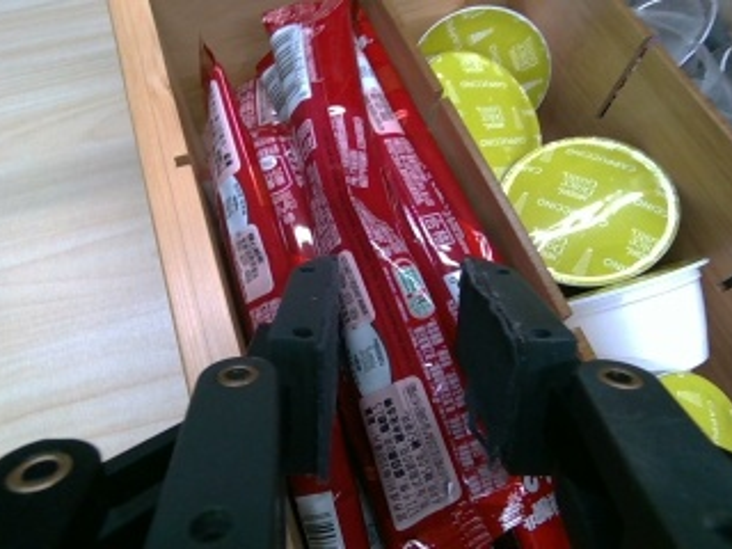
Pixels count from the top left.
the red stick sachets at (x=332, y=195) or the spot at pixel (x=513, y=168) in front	The red stick sachets at (x=332, y=195)
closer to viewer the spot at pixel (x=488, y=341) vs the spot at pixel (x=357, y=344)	The spot at pixel (x=488, y=341)
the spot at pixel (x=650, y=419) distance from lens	6.2 centimetres
